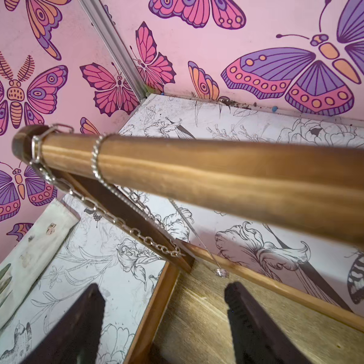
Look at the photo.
From the end effector fingertips to the round top bar seen at (224, 176) it is 72 mm.
